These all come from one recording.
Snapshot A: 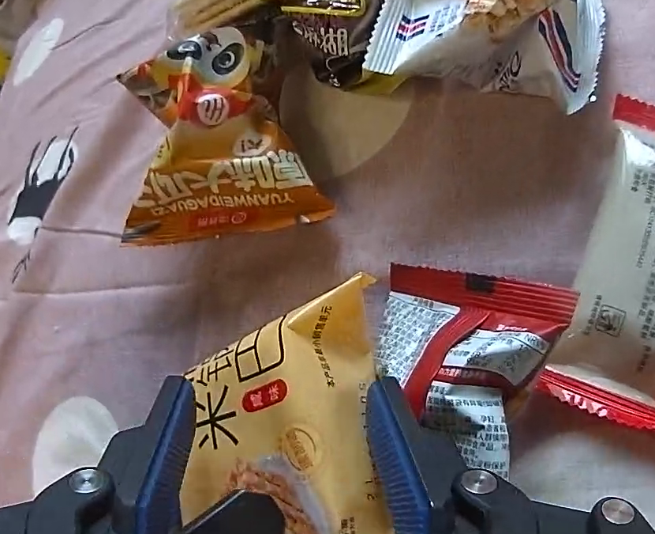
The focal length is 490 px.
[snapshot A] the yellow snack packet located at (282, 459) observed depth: 11.7 centimetres
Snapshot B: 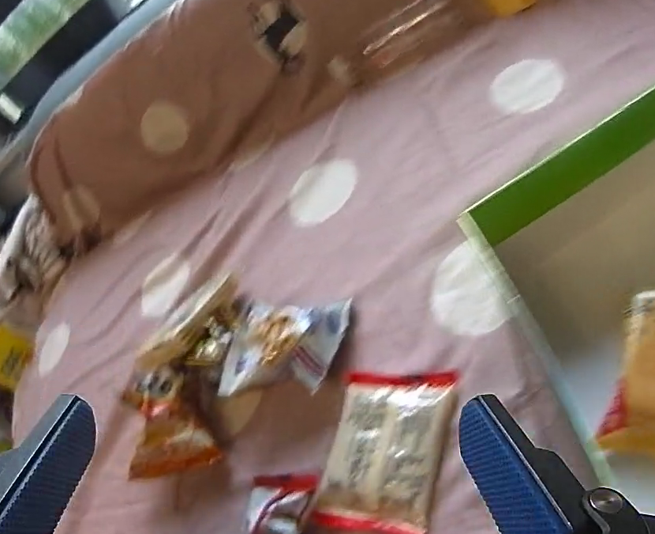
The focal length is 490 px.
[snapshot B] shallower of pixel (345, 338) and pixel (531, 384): pixel (531, 384)
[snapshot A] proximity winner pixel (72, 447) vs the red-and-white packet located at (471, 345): the red-and-white packet located at (471, 345)
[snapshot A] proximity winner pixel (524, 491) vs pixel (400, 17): pixel (524, 491)
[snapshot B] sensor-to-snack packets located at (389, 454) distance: 25.9 centimetres
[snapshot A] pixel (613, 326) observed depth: 11.6 centimetres
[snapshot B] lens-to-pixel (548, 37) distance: 39.8 centimetres
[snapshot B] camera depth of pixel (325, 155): 48.1 centimetres
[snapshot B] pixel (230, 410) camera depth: 36.2 centimetres
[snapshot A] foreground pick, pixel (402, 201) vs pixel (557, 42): pixel (557, 42)
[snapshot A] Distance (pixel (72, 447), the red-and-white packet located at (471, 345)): 18.7 centimetres
